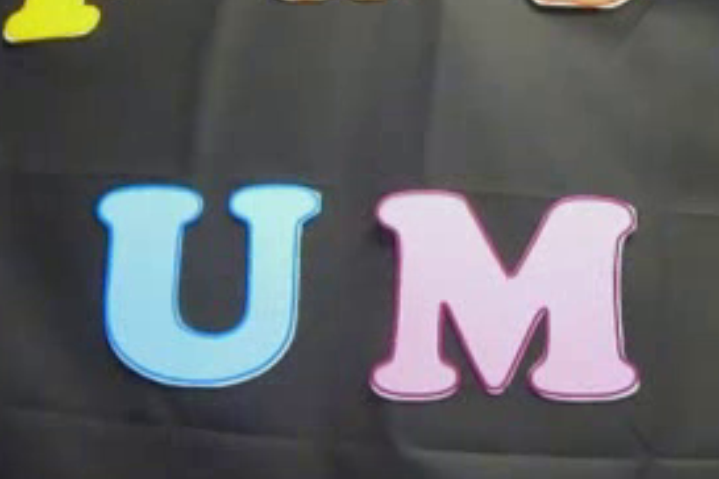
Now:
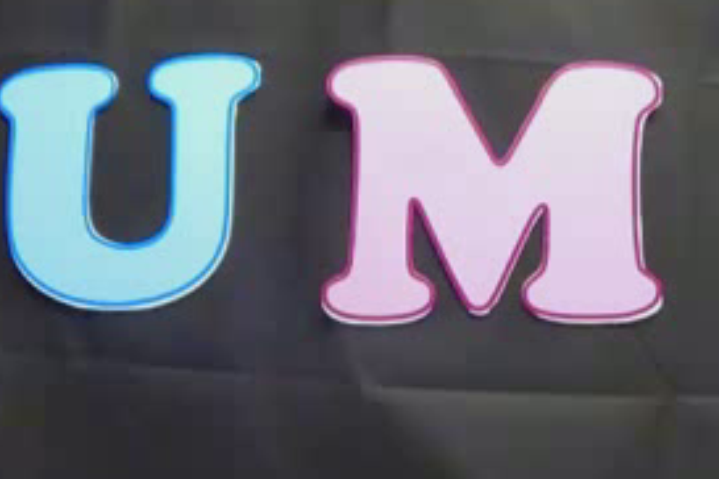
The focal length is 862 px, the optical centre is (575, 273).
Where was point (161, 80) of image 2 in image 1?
[240, 203]
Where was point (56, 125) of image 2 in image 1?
[149, 234]
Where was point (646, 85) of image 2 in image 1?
[624, 214]
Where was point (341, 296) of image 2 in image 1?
[385, 378]
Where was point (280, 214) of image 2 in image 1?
[335, 313]
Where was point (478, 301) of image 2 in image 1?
[493, 383]
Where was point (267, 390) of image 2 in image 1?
[320, 452]
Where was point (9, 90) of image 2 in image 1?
[108, 204]
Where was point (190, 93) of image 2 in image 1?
[264, 215]
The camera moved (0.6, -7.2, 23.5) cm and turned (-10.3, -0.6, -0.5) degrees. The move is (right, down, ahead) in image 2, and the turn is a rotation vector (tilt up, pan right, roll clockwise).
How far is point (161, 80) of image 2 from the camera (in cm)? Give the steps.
In image 1: (240, 203)
Lens distortion: too large to triangulate
Depth ≈ 85.0 cm
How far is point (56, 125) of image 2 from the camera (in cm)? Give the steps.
In image 1: (149, 234)
Lens distortion: too large to triangulate
Depth ≈ 83.4 cm
